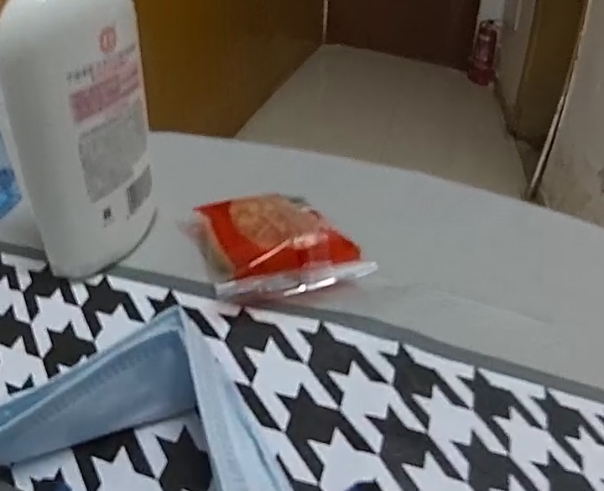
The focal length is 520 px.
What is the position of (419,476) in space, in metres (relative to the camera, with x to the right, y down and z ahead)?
(0.044, 0.079, 0.166)

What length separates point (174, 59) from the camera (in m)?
1.443

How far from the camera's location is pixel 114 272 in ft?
0.793

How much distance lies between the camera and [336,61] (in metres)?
3.161

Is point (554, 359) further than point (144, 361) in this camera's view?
Yes

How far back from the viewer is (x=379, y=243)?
276 millimetres

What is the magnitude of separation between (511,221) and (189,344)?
241 millimetres

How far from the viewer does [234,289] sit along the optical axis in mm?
214

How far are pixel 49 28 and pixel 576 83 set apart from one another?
1.817 meters

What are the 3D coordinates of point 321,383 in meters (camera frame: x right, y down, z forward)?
(0.008, 0.053, 0.197)

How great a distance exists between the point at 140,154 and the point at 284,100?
237.0cm

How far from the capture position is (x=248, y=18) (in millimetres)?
1982

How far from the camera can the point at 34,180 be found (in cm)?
20.3

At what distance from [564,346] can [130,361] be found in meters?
0.201

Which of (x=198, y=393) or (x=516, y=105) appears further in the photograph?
(x=516, y=105)

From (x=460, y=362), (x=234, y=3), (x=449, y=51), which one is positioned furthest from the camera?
(x=449, y=51)

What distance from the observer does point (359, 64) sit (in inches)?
124.59

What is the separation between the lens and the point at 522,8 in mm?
2434

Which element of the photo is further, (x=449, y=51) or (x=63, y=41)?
(x=449, y=51)

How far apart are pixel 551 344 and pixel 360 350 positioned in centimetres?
10.1

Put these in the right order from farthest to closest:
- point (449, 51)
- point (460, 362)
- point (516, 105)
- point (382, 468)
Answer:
point (449, 51) → point (516, 105) → point (460, 362) → point (382, 468)

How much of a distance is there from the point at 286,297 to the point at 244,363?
0.043m

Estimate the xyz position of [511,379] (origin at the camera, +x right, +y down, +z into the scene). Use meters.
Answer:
(0.094, 0.054, 0.208)
